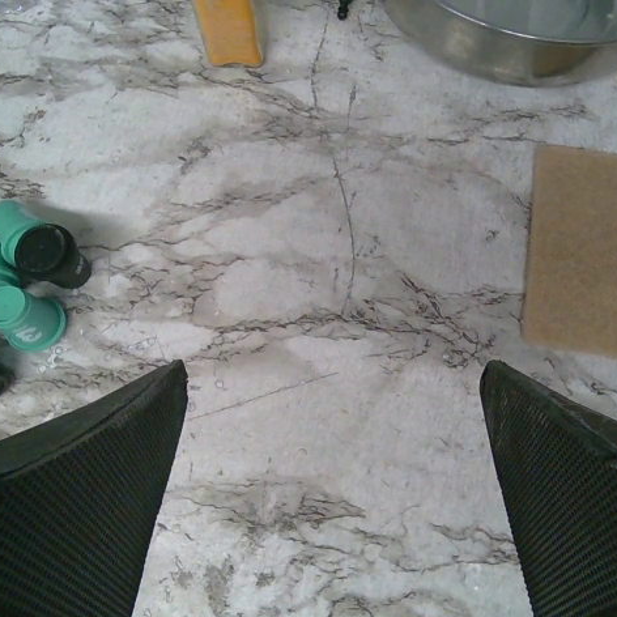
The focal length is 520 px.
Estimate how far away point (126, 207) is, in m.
0.359
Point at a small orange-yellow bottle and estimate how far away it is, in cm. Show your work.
Pixel: (229, 26)
Opposite edges: (201, 33), (260, 33)
Span in the image = 260 - 201 = 59 px
Physical span ~ 4.2 cm
Depth = focal length * physical span / span in the image = 520 * 4.2 / 59 = 37.0 cm
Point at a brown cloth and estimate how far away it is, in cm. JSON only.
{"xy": [601, 294], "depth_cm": 33.8}
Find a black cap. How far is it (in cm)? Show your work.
Pixel: (49, 255)
Opposite edges: (47, 280), (63, 227)
Span in the image = sqrt((63 - 47)**2 + (280 - 227)**2) = 55 px
Physical span ~ 3.3 cm
Depth = focal length * physical span / span in the image = 520 * 3.3 / 55 = 31.2 cm
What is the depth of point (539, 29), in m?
0.402
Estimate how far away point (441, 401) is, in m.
0.324
